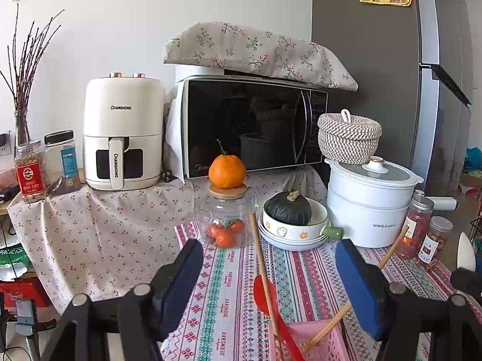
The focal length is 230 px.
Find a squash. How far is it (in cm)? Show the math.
Pixel: (288, 207)
Edge pixels: (264, 208), (311, 208)
Size in the image = 311 − 264 = 47 px
Actual size ≈ 10.2 cm
Distance = focal length × actual size / size in the image = 230 × 10.2 / 47 = 49.9 cm
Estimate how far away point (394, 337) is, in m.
0.049
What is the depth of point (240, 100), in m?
0.546
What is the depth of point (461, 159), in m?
0.983
